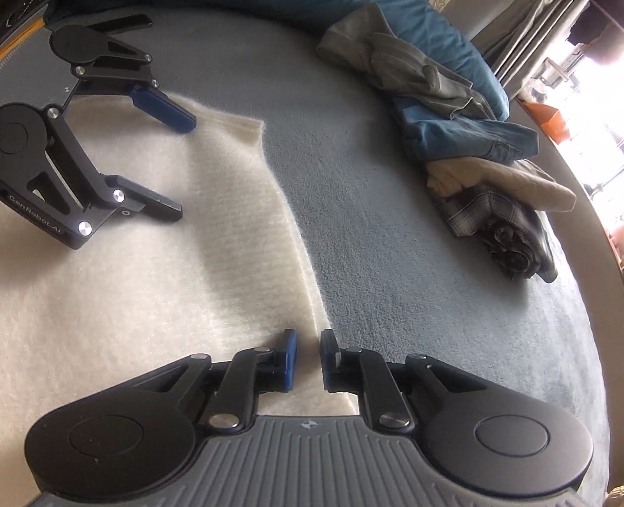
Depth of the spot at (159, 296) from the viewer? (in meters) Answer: 0.126 meters.
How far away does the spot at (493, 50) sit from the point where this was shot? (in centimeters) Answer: 89.7 centimeters.
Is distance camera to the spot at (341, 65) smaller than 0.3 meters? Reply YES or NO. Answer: NO.
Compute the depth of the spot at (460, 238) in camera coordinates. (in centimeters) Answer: 31.4 centimeters.
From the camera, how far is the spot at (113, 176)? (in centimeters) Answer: 12.3 centimeters.
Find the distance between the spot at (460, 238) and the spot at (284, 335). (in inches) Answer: 10.7 inches.
